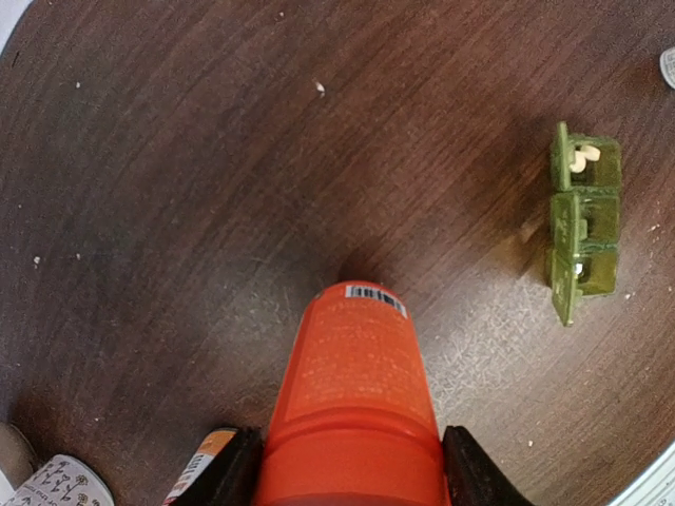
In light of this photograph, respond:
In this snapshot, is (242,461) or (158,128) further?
(158,128)

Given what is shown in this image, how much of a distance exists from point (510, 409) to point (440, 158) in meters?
0.164

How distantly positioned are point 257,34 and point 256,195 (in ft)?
0.313

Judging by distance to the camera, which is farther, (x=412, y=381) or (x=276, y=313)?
(x=276, y=313)

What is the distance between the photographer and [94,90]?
0.593 ft

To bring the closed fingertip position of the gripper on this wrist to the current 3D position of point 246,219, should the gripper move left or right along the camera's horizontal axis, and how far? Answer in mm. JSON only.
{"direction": "left", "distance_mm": 57}

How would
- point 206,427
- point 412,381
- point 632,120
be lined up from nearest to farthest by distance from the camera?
point 412,381, point 632,120, point 206,427

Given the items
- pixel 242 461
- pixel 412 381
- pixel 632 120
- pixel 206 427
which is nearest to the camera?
pixel 242 461

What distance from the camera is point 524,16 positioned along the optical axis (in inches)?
6.15

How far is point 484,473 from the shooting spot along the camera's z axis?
0.210 feet

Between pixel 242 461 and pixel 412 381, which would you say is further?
pixel 412 381

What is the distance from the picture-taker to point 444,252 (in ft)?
0.614

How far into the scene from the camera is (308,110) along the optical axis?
0.582ft

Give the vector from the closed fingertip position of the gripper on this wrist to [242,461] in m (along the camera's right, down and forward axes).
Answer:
(-0.026, -0.007, -0.021)

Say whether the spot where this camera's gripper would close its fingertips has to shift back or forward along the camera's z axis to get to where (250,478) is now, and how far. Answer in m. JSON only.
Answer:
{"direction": "back", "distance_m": 0.024}

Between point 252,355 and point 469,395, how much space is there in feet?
0.450

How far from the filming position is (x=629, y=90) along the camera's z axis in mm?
158

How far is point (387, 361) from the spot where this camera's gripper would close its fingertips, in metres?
0.028

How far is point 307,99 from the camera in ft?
0.578

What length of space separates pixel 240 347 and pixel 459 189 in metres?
0.156

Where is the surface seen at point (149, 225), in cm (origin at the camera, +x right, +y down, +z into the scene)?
(-12.3, -2.4, 19.6)

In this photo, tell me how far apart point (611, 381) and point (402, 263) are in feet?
0.587

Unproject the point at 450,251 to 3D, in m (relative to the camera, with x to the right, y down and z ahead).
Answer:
(0.056, -0.007, 0.187)

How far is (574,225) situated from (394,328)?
84mm

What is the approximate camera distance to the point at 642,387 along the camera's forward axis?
195mm

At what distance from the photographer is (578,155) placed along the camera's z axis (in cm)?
16.1

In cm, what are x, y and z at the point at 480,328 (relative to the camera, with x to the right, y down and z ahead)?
(7.7, 3.7, 19.4)
